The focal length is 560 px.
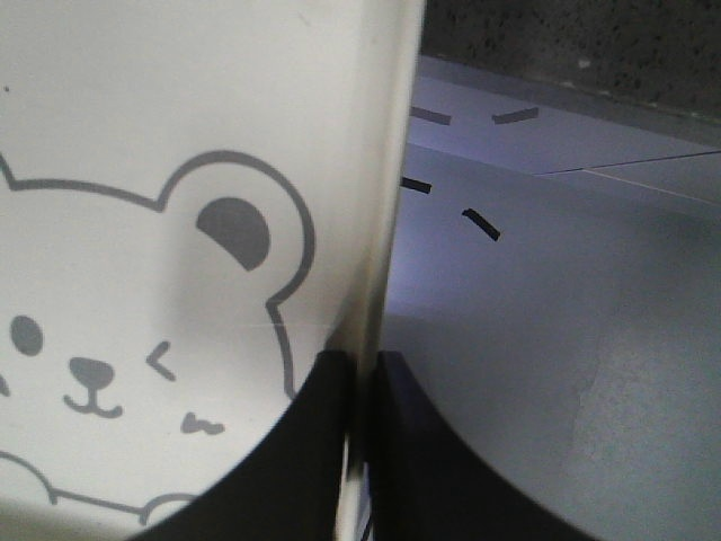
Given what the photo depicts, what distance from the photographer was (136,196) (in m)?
0.127

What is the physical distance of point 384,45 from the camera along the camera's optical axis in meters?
0.116

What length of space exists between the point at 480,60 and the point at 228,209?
0.129 m

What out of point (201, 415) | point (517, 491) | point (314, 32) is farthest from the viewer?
point (201, 415)

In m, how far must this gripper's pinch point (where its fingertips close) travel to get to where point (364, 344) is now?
0.011

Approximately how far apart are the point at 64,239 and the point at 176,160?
3.5 centimetres

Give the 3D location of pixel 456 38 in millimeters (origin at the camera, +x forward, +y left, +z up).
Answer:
(209, -35, 80)

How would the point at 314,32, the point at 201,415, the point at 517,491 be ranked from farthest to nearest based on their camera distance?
the point at 201,415, the point at 314,32, the point at 517,491

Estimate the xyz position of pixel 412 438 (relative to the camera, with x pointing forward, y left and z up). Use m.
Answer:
(0.082, -0.007, -0.027)

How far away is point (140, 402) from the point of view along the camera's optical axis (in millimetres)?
138

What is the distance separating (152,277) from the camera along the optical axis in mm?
130

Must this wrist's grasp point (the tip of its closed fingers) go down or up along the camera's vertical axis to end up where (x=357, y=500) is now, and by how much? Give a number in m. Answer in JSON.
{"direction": "down", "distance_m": 0.022}

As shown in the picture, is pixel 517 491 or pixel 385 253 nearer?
pixel 517 491

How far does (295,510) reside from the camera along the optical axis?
6.3cm

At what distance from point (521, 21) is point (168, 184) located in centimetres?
14.7

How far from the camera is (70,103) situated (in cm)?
12.4

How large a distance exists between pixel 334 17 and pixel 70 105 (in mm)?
62

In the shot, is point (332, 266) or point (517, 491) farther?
point (332, 266)

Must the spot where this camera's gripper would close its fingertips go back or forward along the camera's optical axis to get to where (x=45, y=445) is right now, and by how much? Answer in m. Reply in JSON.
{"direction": "forward", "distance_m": 0.026}

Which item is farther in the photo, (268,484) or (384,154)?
(384,154)

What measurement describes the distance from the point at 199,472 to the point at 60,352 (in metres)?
0.046

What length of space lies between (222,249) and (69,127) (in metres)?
0.044

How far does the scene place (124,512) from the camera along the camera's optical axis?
5.77 inches

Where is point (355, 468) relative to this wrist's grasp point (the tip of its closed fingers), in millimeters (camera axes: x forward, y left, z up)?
(-7, 2, -14)

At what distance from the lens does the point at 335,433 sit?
86mm

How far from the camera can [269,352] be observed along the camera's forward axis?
0.425 ft

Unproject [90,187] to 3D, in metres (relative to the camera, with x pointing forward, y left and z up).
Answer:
(0.128, 0.062, 0.015)
